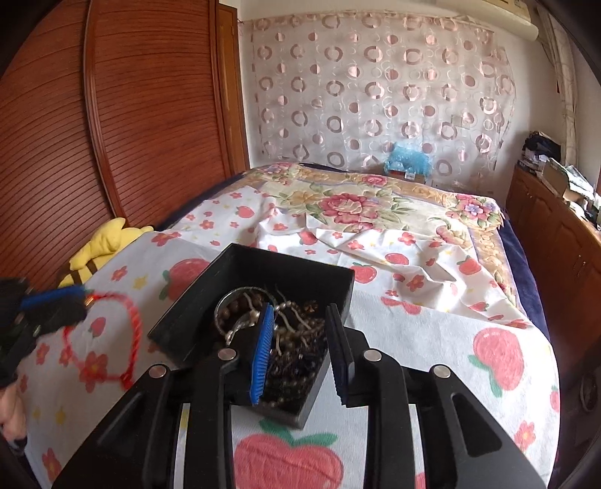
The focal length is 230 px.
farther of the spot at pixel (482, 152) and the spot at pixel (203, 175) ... the spot at pixel (482, 152)
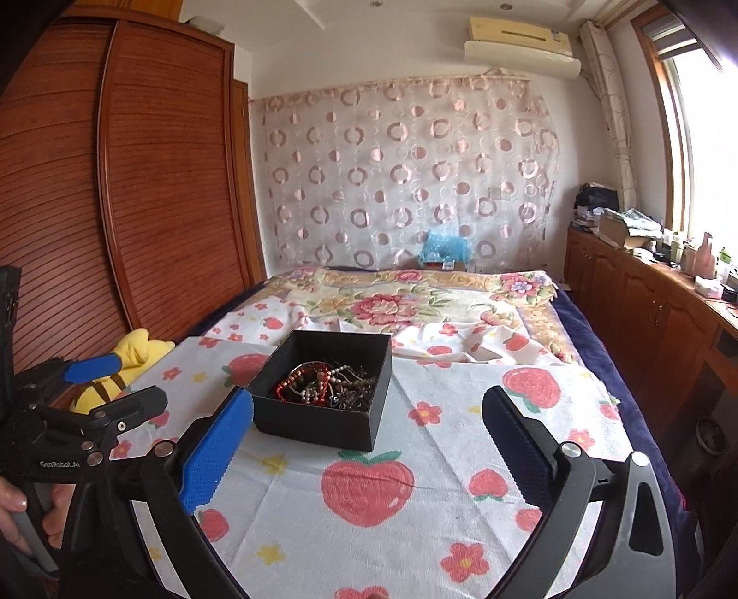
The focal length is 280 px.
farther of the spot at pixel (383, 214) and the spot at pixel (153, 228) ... the spot at pixel (383, 214)
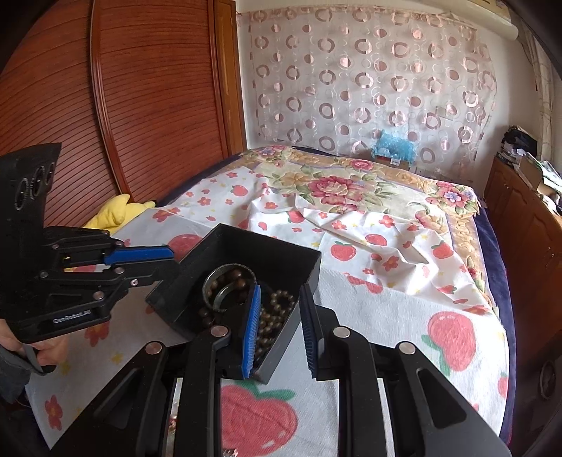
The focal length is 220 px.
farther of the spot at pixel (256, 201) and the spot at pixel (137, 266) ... the spot at pixel (256, 201)
